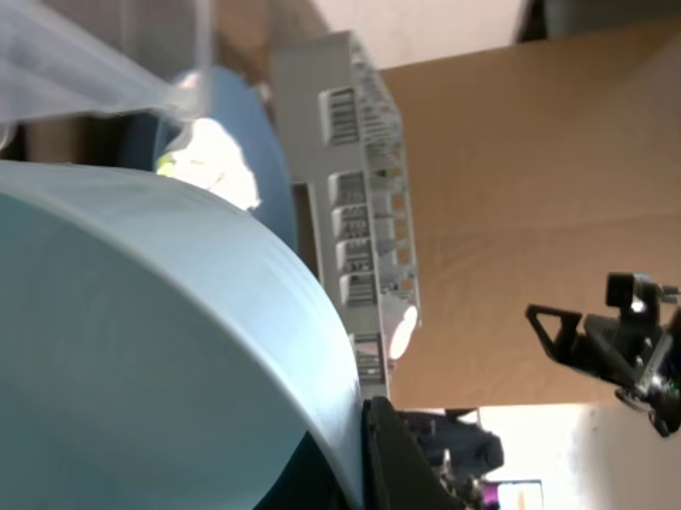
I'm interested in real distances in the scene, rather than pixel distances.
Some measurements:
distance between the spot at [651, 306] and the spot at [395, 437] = 541mm
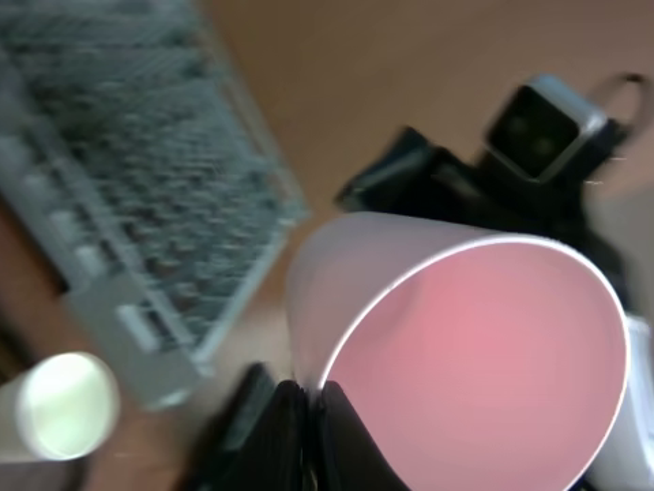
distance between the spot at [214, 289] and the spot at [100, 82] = 328mm
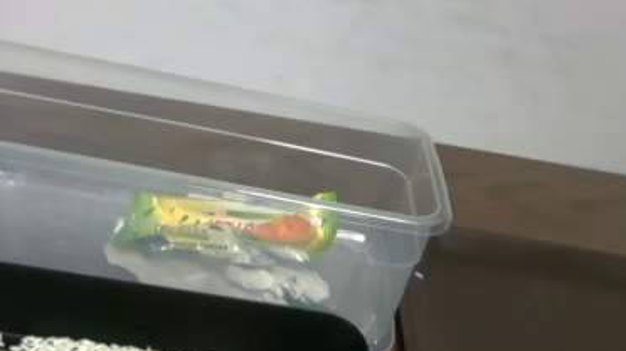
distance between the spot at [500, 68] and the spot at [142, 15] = 376mm
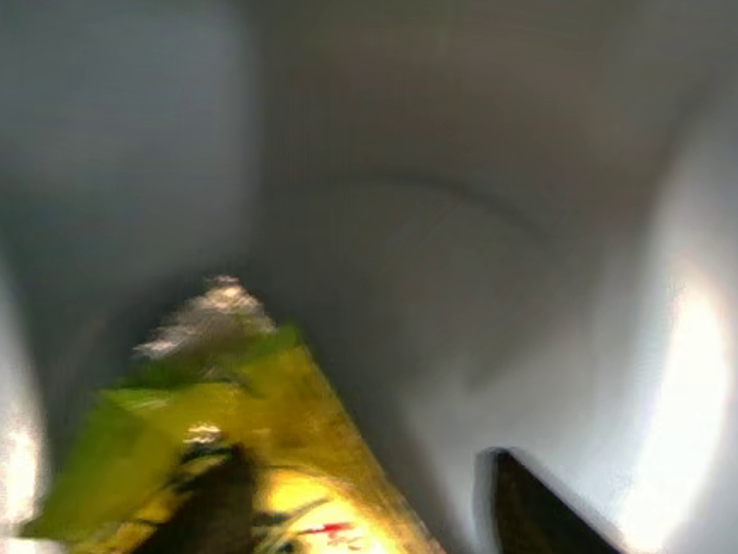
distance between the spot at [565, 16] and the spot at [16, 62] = 90mm
